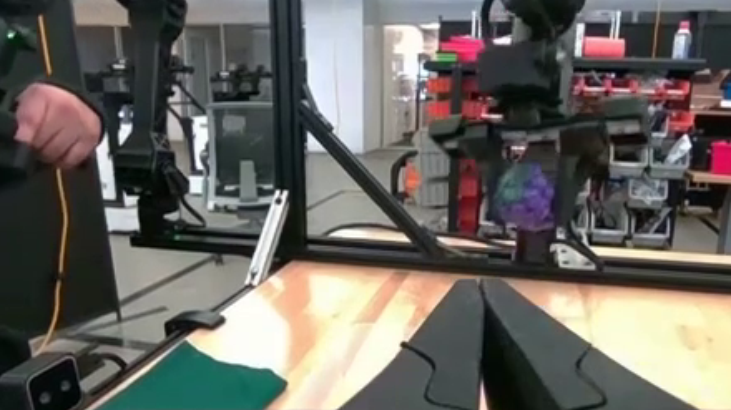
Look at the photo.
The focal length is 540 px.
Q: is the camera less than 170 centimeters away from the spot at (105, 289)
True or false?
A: false
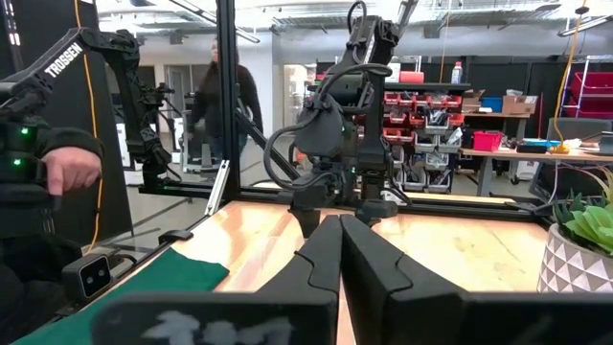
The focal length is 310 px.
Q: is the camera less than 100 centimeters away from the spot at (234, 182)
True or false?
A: true
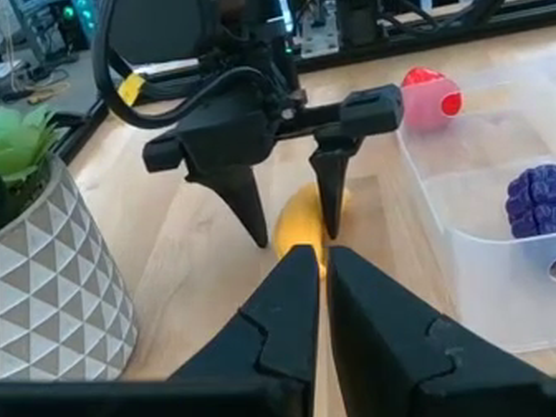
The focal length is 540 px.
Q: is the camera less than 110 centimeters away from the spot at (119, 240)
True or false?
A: true
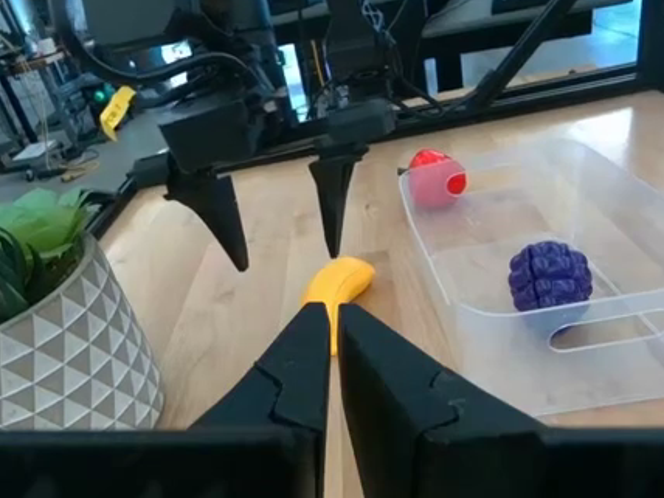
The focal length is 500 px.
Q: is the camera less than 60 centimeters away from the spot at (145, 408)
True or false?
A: true
